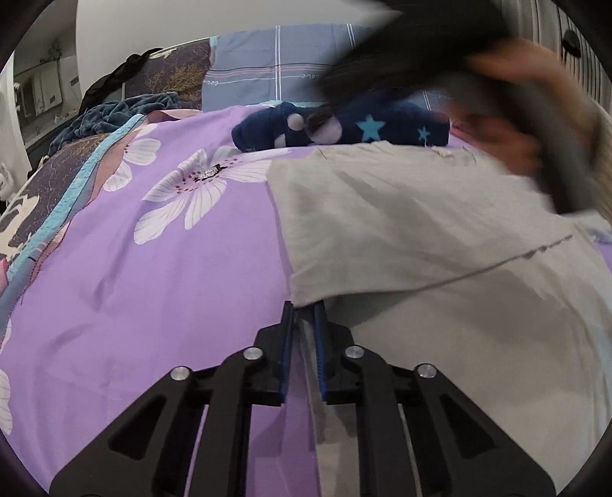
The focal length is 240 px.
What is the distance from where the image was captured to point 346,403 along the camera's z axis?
0.223ft

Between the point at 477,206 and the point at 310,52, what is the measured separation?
89.0 centimetres

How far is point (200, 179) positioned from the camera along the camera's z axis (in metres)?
0.295

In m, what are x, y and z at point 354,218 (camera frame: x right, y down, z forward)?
(0.038, -0.022, 0.173)

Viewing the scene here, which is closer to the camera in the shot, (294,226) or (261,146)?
(294,226)

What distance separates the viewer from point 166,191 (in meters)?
0.279

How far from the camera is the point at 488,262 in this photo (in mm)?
140

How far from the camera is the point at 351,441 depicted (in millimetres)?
75

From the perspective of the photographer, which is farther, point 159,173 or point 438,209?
point 159,173

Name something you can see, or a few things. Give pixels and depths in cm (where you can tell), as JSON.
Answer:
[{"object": "crumpled dark teal blanket", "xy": [119, 115]}, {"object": "purple bedspread", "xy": [153, 275], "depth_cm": 16.3}, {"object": "pale grey garment", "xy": [440, 245], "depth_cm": 15.1}, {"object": "grey-blue checked pillow", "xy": [275, 65], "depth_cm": 67.7}]

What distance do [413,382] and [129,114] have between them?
994 mm

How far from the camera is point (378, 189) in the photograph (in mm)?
200

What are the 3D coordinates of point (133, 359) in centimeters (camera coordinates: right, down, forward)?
(-11.1, 7.2, 11.1)

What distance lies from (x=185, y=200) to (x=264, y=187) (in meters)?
0.105

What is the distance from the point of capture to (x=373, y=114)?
1.081ft

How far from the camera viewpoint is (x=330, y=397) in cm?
6.8

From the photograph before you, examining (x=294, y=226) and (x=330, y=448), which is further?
(x=294, y=226)
